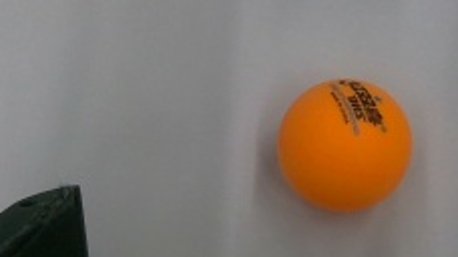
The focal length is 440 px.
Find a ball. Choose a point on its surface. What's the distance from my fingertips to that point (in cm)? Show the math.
Where the fingertips would meet: pixel (298, 201), depth ≈ 11.4 cm
Ball: pixel (346, 145), depth ≈ 11.5 cm
Forward = object depth − fingertip depth = 11.5 − 11.4 = 0.1 cm
Right of the fingertips ≈ 1.3 cm
Down from the fingertips ≈ -1.5 cm
Straight-line distance = √(forward² + right² + down²) = √(0.1² + 1.3² + (-1.5)²) = 2.0 cm
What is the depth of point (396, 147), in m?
0.12
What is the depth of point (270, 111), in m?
0.16
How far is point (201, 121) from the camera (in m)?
0.16
